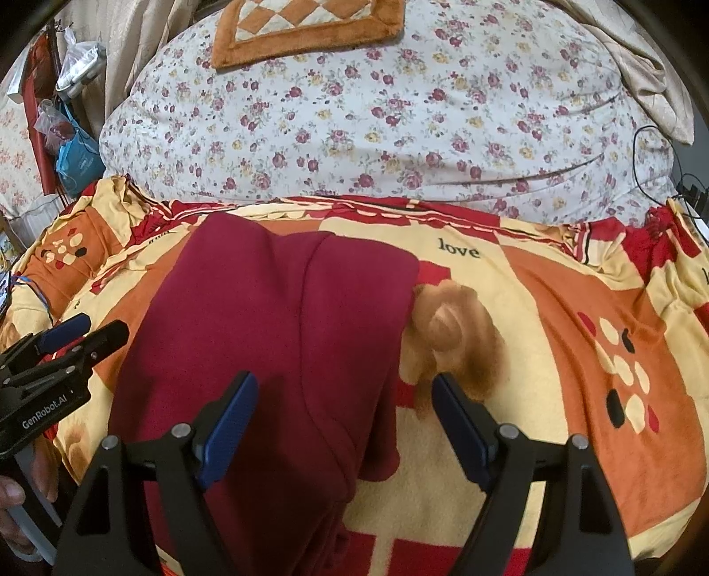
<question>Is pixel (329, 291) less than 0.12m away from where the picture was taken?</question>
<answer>No.</answer>
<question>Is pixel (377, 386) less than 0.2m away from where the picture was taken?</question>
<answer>Yes.</answer>
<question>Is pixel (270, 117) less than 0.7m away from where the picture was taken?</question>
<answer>Yes.</answer>
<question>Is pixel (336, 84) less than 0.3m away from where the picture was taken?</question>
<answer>No.</answer>
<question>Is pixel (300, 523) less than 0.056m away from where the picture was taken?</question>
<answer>No.</answer>
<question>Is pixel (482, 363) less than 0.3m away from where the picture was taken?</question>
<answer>Yes.</answer>
